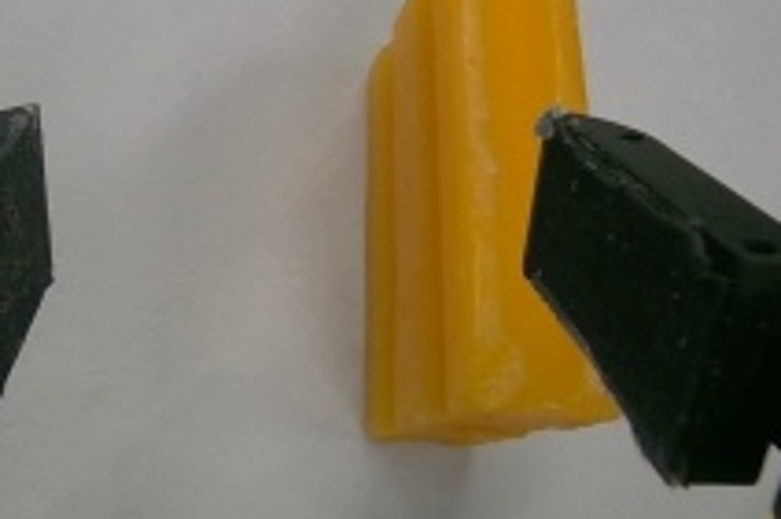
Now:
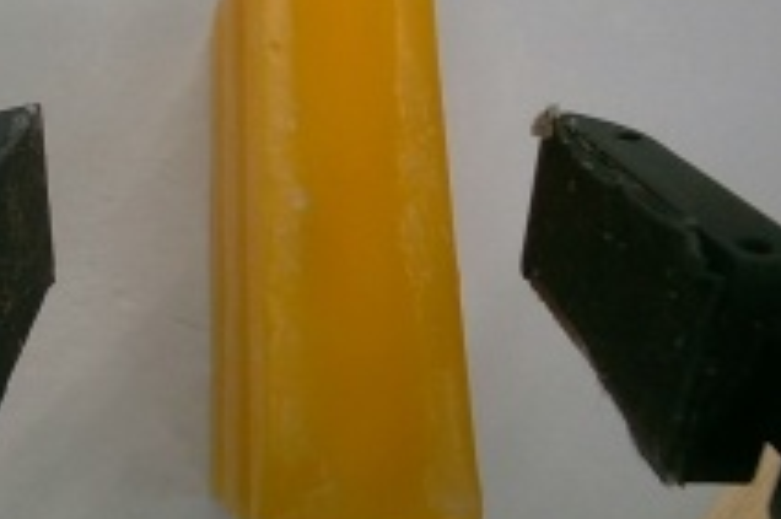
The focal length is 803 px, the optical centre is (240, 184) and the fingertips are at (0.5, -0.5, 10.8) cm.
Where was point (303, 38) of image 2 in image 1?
[490, 58]
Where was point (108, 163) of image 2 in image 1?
[284, 171]
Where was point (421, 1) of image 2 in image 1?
[572, 40]
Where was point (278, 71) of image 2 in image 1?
[473, 78]
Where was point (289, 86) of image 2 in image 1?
[482, 89]
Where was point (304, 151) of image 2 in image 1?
[494, 134]
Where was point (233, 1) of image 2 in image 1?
[416, 39]
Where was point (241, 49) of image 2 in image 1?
[430, 69]
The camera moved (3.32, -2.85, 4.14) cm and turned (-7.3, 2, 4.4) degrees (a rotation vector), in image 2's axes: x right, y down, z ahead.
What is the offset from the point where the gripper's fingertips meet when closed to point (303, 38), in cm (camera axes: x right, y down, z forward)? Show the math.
Same point in image 1: (490, 58)
Lens distortion: small
Corrected for the turn = (490, 58) rotated by (7.3, -2, -4.4) degrees = (452, -66)
Disparity in x = 452 - 303 = 149 px
Pixels from centre = 452 - 240 = 212 px
Depth = (focal length * move right - pixels from centre * move ahead) / disparity = (803 * 3.32 - 212 * 4.14) / 149 = (2665.96 - 877.68) / 149 = 1788.28 / 149 = 12.0 cm
Right of the camera = (x - centre x) * depth / focal length = (303 - 240) * 12.0 / 803 = 0.9 cm
Down from the camera = (y - centre y) * depth / focal length = (38 - 184) * 12.0 / 803 = -2.2 cm
Offset = (right, down, depth) - fingertips = (0.9, -2.2, 12.0) - (0.5, -0.5, 10.8) = (0.4, -1.7, 1.2) cm
Is that point where the fingertips would close? no
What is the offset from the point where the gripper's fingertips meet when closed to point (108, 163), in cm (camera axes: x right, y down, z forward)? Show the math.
Same point in image 1: (284, 171)
Lens distortion: small
Corrected for the turn = (284, 171) rotated by (7.3, -2, -4.4) degrees = (251, 66)
Disparity in x = 251 - 108 = 143 px
Pixels from centre = 251 - 240 = 11 px
Depth = (focal length * move right - pixels from centre * move ahead) / disparity = (803 * 3.32 - 11 * 4.14) / 143 = (2665.96 - 45.54) / 143 = 2620.42 / 143 = 18.3 cm
Right of the camera = (x - centre x) * depth / focal length = (108 - 240) * 18.3 / 803 = -3.0 cm
Down from the camera = (y - centre y) * depth / focal length = (163 - 184) * 18.3 / 803 = -0.5 cm
Offset = (right, down, depth) - fingertips = (-3.0, -0.5, 18.3) - (0.5, -0.5, 10.8) = (-3.5, 0.0, 7.5) cm
Is that point where the fingertips would close? no
